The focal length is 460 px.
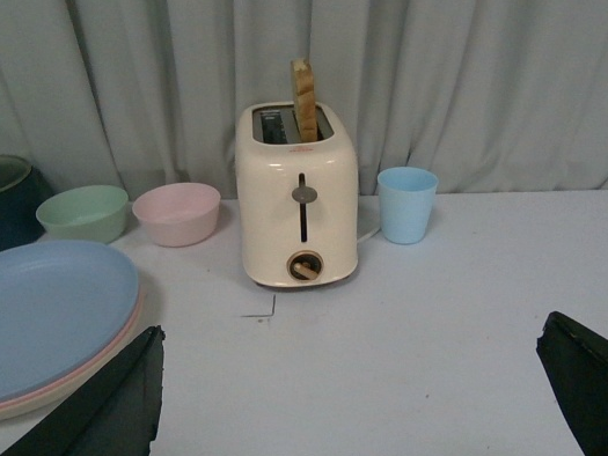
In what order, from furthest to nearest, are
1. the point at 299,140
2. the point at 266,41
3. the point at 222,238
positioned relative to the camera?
the point at 222,238, the point at 266,41, the point at 299,140

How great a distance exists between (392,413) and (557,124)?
50.0 centimetres

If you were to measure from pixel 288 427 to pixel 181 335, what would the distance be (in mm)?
156

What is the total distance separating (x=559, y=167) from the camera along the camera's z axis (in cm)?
69.7

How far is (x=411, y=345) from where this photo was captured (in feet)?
1.490

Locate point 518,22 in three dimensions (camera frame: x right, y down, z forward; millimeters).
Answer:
(273, -263, 587)

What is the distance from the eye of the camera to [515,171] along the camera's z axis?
70.9 cm

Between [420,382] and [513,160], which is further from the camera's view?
[513,160]

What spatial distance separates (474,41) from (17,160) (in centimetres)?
64.9

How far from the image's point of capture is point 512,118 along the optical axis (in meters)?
0.647

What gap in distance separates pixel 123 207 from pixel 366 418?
16.61 inches

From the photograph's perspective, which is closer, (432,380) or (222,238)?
(432,380)

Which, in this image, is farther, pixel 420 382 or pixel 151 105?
pixel 151 105

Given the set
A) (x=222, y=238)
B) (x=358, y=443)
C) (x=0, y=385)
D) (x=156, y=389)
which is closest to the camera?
(x=156, y=389)

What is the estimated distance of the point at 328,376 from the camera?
1.380 ft

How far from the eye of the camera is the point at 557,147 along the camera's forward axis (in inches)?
26.75

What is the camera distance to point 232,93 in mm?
618

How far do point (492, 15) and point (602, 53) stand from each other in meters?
0.164

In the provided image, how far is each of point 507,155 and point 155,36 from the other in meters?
0.523

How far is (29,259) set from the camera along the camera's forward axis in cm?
54.5

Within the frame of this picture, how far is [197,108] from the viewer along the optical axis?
2.037 ft

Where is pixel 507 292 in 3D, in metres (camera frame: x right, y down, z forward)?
(0.232, 0.073, 0.527)

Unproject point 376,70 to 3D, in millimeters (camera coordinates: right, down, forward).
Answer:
(96, -209, 610)
